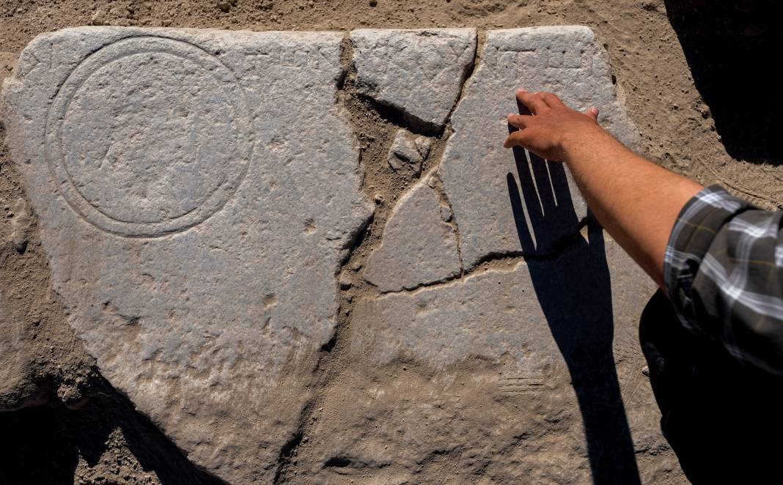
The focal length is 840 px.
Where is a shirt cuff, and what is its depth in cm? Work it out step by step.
Position in the image: (694, 245)
Opposite edges: (674, 309), (716, 185)
Size in the image = √((716 − 674)² + (309 − 185)²) = 131 px
Real size ≈ 14.7 cm
Depth = focal length × real size / size in the image = 840 × 14.7 / 131 = 94.3 cm
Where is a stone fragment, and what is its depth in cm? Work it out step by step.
Position in the image: (488, 130)
Opposite edges: (468, 268), (566, 26)
Size in the image = √((566 − 468)² + (268 − 26)²) = 261 px
Real size ≈ 41.5 cm
Depth = focal length × real size / size in the image = 840 × 41.5 / 261 = 133.6 cm
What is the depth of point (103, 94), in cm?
131.9
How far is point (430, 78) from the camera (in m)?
1.341
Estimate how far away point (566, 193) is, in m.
1.336
